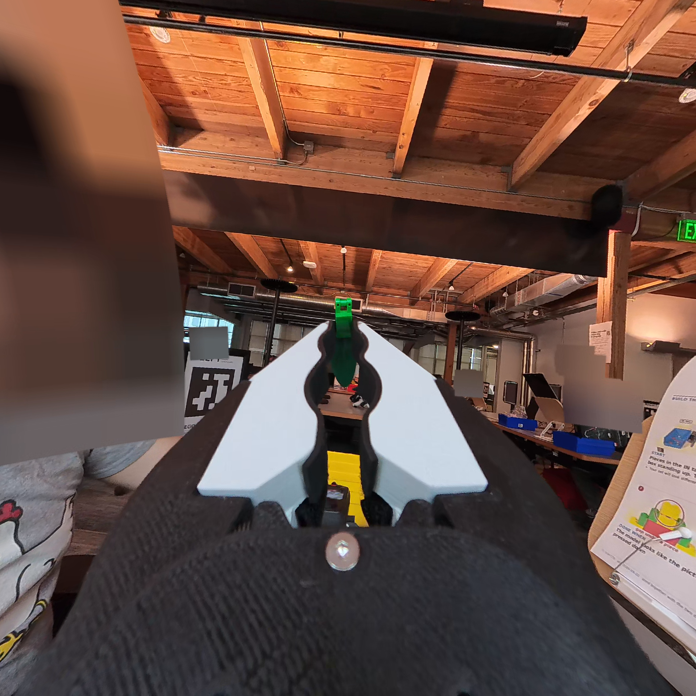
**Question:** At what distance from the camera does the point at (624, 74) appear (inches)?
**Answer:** 69.2 in.

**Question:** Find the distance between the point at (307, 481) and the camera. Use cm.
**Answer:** It's roughly 7.1 cm from the lens.

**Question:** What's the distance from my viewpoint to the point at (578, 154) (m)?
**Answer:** Maybe 2.889 m.

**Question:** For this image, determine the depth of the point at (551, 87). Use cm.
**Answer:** The camera is 230.7 cm from the point at (551, 87).

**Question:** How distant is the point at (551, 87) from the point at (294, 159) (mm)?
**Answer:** roughly 2344 mm

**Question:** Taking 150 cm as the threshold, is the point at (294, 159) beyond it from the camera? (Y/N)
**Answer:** Y

